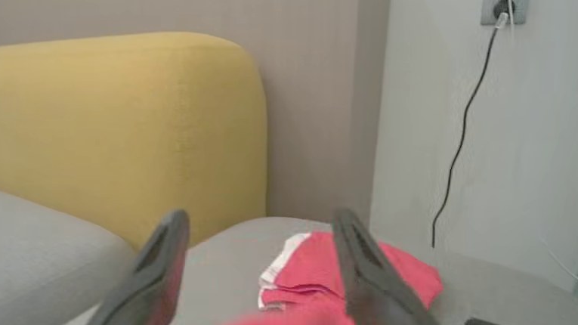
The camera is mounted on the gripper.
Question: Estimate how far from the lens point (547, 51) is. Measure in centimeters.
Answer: 79.3

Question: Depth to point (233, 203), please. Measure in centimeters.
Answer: 72.6

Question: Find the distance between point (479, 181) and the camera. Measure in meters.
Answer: 0.903

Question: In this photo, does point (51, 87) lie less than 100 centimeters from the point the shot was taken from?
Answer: Yes

